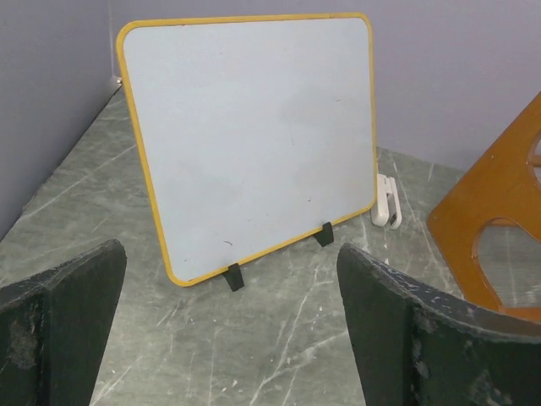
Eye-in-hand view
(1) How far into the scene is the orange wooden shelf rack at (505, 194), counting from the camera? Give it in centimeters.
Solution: About 49.0cm from the camera.
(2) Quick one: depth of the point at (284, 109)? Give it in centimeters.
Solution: 44.8cm.
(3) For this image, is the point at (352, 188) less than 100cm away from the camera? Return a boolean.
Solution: true
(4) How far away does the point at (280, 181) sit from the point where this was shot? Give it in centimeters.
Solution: I'd say 46.5cm.
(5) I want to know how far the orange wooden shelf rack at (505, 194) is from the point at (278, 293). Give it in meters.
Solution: I'd say 0.320m.
